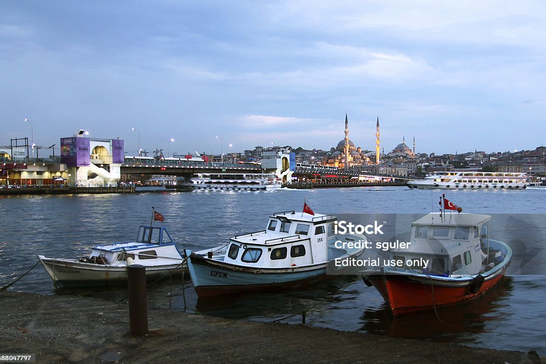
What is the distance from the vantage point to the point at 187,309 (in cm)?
1474

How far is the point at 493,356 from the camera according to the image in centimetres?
841

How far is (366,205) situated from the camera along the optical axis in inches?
2763

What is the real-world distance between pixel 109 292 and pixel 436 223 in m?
11.4

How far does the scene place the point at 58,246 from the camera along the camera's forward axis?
28.0 metres

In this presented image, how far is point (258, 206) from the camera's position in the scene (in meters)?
65.1

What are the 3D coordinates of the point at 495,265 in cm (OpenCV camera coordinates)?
(791, 298, 1674)

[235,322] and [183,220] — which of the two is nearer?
[235,322]

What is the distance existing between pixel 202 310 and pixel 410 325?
6217mm

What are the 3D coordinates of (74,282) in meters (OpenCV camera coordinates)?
(-7.18, 3.65, 16.94)

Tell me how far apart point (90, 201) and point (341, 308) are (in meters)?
62.7

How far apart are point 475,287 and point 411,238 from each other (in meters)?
2.36

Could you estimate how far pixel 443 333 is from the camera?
493 inches

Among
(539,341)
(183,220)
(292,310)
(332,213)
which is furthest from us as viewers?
(332,213)

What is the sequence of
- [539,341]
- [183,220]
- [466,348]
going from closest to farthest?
[466,348]
[539,341]
[183,220]

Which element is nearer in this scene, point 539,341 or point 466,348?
point 466,348

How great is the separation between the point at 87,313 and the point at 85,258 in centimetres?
805

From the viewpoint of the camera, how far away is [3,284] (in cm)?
1802

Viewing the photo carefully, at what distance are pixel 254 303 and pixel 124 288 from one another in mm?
4968

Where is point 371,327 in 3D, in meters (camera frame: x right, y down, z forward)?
(2.74, 4.06, 13.09)

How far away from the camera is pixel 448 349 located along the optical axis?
8.80 metres

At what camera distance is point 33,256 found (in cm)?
2467

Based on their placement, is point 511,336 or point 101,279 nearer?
point 511,336
